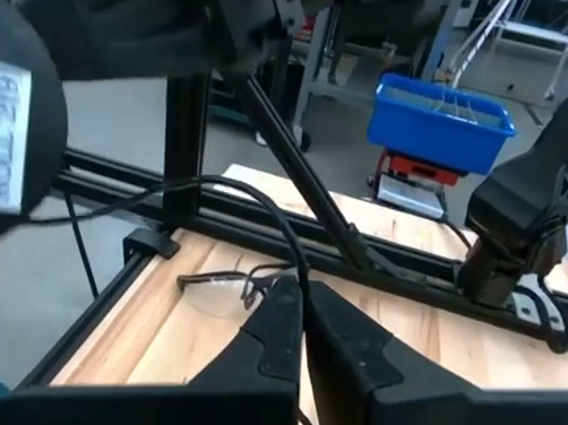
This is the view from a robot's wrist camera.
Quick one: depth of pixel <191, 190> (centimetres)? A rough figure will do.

49 cm, roughly.

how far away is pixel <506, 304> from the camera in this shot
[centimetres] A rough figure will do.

Close to 47 cm.

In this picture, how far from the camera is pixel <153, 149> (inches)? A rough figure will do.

Its depth is about 85 in.

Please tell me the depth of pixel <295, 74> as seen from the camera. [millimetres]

2634 mm, roughly.

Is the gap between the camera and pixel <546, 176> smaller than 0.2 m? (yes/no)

No.

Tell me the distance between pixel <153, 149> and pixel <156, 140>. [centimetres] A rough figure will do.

I'd say 10 cm.

